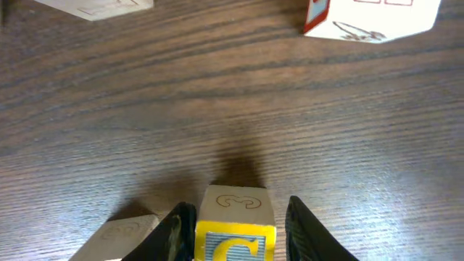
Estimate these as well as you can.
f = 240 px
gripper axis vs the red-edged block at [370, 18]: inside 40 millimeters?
nope

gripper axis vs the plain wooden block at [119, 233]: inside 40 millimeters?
nope

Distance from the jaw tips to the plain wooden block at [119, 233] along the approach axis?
0.6 centimeters

